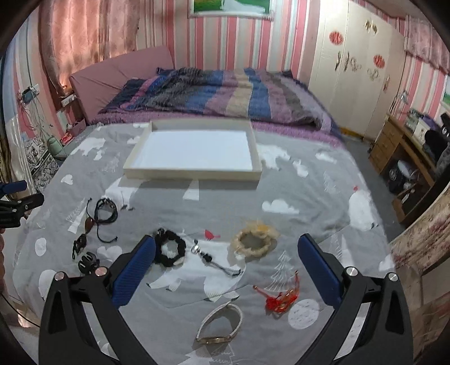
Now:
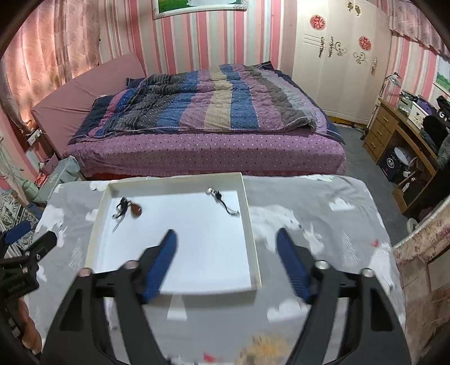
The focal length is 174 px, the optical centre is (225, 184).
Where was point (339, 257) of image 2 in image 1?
[320, 184]
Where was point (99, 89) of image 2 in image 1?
[132, 72]
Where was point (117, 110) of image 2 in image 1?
[149, 92]
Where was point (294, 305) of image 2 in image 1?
[283, 203]
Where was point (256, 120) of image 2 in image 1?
[269, 113]
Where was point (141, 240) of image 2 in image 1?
[174, 152]
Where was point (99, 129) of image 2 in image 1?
[130, 104]
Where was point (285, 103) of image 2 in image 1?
[297, 104]
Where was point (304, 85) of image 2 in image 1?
[318, 95]
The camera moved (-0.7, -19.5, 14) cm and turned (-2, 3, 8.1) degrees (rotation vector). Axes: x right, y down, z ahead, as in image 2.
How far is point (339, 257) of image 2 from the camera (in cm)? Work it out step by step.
In image 1: (320, 184)
Lens distortion: too large to triangulate
Depth ≈ 27.1 cm
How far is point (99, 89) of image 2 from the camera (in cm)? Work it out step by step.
In image 1: (132, 72)
Lens distortion: too large to triangulate
Depth ≈ 133.9 cm
